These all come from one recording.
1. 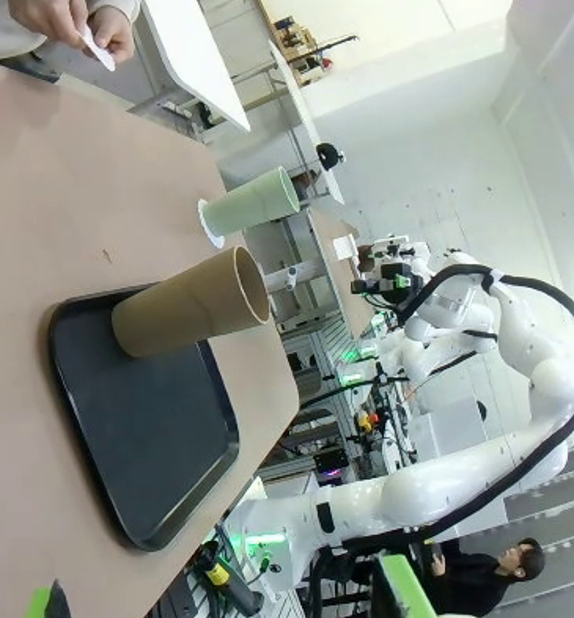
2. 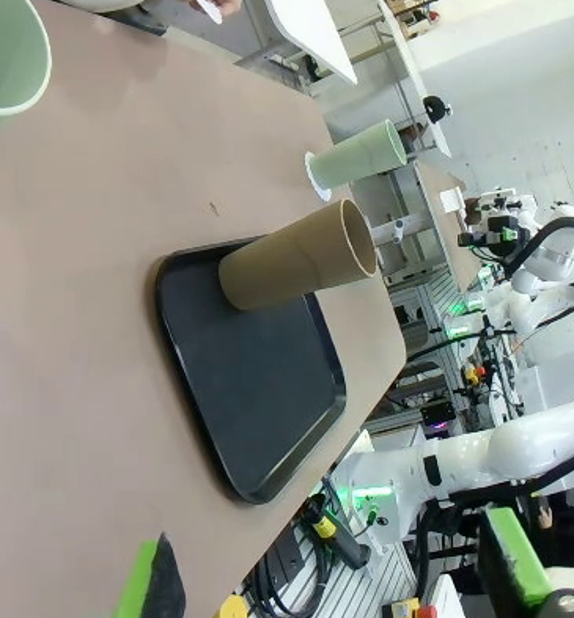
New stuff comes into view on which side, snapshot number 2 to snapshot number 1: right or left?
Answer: right
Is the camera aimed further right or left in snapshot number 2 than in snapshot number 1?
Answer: left
